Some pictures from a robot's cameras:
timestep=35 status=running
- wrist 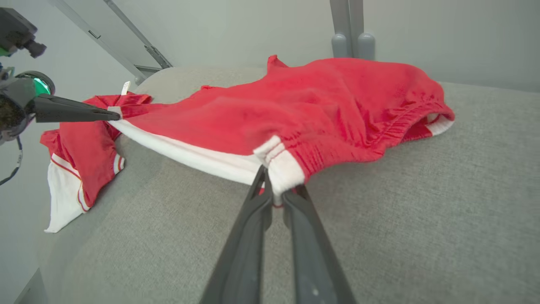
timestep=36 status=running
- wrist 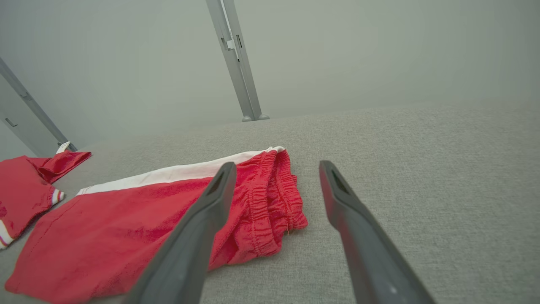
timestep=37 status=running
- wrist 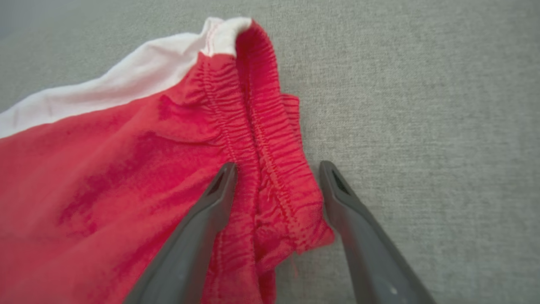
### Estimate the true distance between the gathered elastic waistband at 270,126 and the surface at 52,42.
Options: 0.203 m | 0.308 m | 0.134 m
0.308 m

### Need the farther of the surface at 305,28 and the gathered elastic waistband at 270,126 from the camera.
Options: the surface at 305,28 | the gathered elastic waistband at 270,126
the surface at 305,28

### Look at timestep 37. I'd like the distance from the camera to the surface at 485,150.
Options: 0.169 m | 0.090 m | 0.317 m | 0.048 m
0.090 m

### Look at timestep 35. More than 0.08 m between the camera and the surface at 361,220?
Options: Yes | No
Yes

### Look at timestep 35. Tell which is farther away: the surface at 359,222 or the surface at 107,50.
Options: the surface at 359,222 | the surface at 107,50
the surface at 107,50

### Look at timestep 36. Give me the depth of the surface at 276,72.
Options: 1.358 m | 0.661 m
0.661 m

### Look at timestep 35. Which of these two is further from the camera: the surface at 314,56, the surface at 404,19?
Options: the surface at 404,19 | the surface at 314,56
the surface at 314,56

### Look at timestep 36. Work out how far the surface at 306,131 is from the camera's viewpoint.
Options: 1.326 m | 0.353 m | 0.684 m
0.353 m

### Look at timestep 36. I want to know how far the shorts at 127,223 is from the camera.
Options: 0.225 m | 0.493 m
0.225 m

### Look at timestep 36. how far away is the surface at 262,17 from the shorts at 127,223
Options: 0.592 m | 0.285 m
0.592 m

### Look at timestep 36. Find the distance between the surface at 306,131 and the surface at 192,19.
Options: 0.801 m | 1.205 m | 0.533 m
0.533 m

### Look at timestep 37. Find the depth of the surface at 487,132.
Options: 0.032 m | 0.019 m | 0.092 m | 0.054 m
0.092 m

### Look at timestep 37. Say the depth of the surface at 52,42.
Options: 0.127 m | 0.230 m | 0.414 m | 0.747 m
0.230 m

